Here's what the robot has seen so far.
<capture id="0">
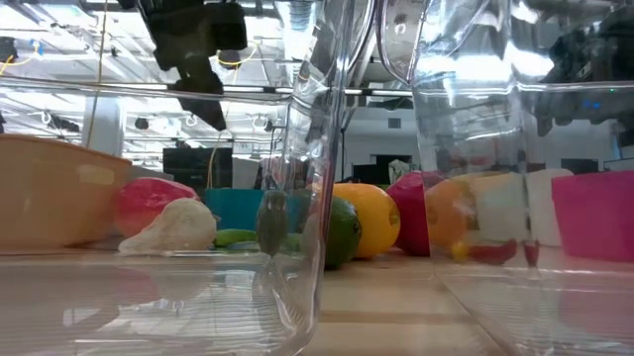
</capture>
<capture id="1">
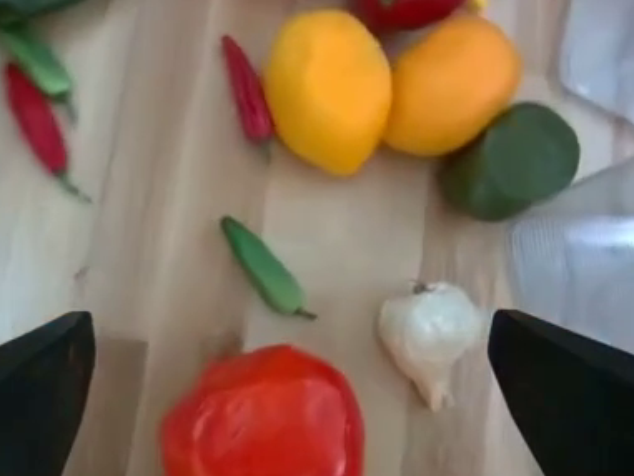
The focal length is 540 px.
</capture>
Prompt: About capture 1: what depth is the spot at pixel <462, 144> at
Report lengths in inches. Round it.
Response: 11 inches

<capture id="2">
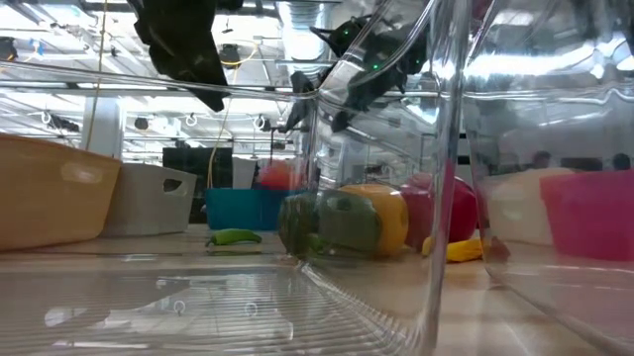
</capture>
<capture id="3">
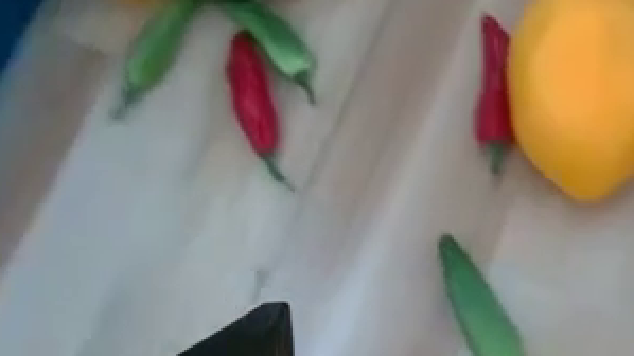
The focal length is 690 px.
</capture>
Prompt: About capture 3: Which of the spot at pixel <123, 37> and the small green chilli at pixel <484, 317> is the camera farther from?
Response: the spot at pixel <123, 37>

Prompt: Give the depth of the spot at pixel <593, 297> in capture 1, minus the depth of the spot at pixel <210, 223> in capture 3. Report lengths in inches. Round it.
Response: 2 inches

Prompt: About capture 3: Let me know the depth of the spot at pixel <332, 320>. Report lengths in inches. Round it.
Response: 10 inches

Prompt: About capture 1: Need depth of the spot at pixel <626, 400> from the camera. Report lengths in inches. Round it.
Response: 3 inches

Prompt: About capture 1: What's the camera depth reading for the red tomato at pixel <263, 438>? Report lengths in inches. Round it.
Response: 8 inches

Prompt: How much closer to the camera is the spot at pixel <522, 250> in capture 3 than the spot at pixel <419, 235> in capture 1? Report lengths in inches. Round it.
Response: 2 inches

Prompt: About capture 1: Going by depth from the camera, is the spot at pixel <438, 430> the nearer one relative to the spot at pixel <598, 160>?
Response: yes

